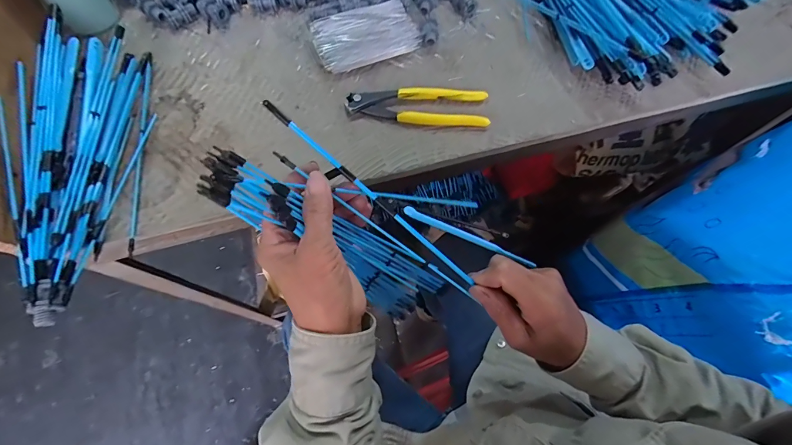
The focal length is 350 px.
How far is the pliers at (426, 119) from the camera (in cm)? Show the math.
Opposite edges: (346, 96), (486, 99)
Real size parallel to the image plane ≈ 16.6 cm
Apparent size = √((486 − 346)² + (99 − 96)²) = 140 px
Depth = focal length × real size / apparent size = 350 × 16.6 / 140 = 41.5 cm
